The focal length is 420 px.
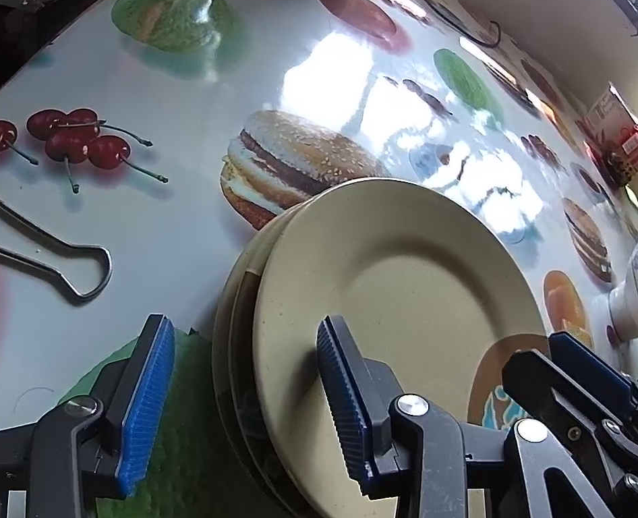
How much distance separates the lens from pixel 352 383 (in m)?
0.093

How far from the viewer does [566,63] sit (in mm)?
609

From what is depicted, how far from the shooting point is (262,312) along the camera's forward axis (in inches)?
4.59

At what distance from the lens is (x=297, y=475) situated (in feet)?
0.333

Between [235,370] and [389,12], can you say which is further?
[389,12]

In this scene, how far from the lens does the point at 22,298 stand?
0.372 feet

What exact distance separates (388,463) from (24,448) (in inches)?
2.79

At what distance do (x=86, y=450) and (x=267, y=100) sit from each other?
18.9cm

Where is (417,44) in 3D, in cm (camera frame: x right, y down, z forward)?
(9.8, -19.2, 33.9)

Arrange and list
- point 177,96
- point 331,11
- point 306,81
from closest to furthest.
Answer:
point 177,96 → point 306,81 → point 331,11

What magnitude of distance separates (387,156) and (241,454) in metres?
0.180

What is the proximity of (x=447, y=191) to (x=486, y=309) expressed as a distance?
95 millimetres

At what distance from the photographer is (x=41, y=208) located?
128mm

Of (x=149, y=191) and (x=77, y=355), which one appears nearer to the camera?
(x=77, y=355)

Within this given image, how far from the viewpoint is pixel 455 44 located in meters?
0.398

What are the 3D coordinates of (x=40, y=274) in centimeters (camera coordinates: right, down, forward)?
(-9.5, 0.7, 12.0)

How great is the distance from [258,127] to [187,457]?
152 millimetres

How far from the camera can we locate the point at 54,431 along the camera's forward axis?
0.206 ft

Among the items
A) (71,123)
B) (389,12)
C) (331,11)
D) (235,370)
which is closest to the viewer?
(235,370)

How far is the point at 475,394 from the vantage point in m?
0.159

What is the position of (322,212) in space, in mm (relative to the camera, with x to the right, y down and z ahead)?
(1, -16, 143)

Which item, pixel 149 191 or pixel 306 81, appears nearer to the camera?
pixel 149 191

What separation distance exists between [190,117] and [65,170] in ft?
0.216
